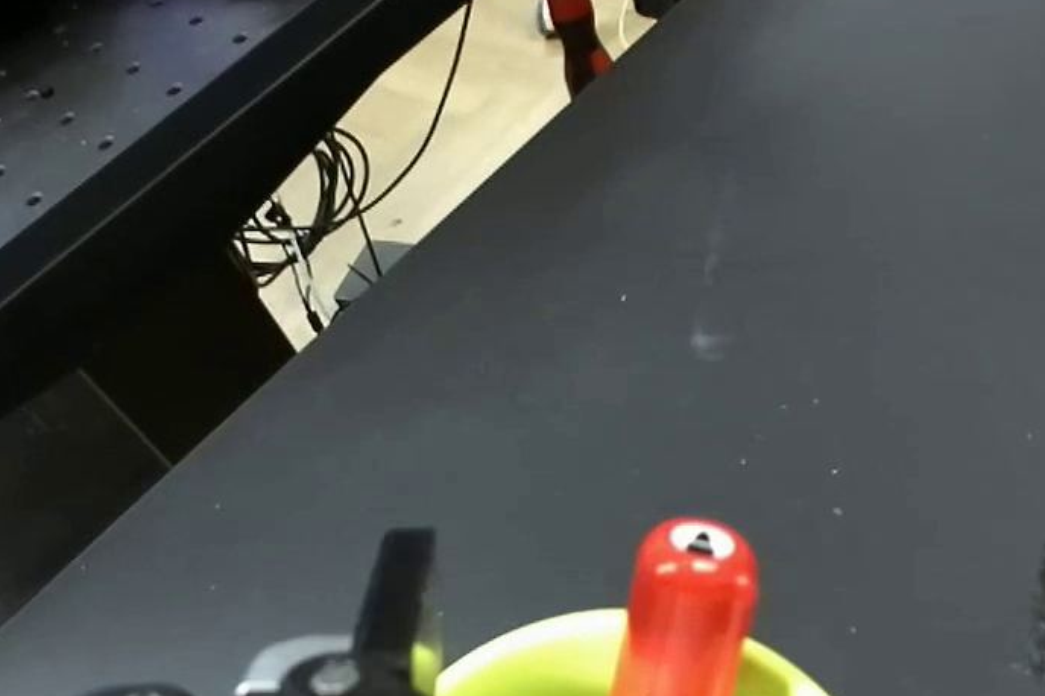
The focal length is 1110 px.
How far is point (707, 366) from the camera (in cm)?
33.2
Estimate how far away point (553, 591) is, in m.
0.302
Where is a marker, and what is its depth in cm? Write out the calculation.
Pixel: (694, 581)
Endpoints: (618, 657), (736, 681)
Apparent size = sqrt((736 - 618)**2 + (681 - 657)**2) = 120 px
Real size ~ 1.7 cm
Distance from the camera = focal length * real size / apparent size = 1110 * 1.7 / 120 = 15.7 cm
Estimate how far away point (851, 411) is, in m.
0.310
